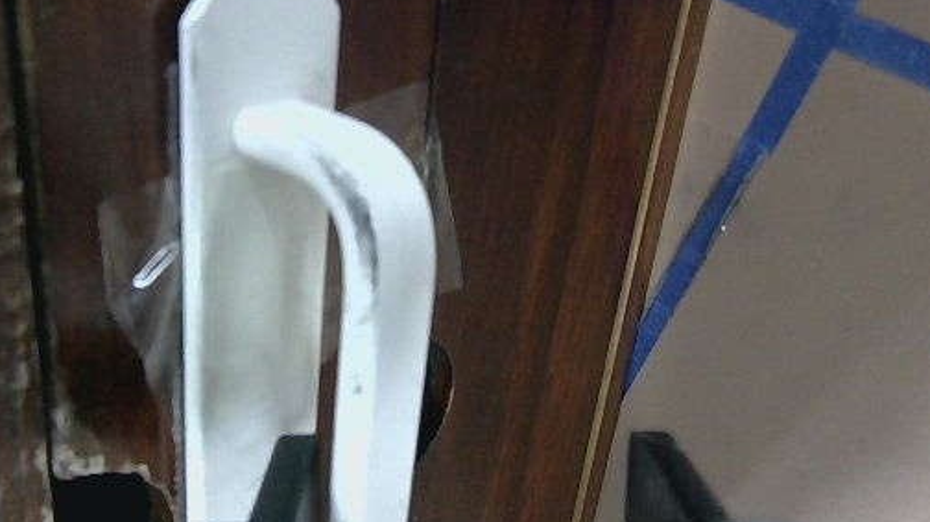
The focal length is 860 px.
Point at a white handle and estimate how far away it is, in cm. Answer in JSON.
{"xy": [272, 159], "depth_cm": 12.5}
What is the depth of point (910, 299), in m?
0.222
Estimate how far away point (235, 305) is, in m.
0.138
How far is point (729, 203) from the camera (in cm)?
24.8
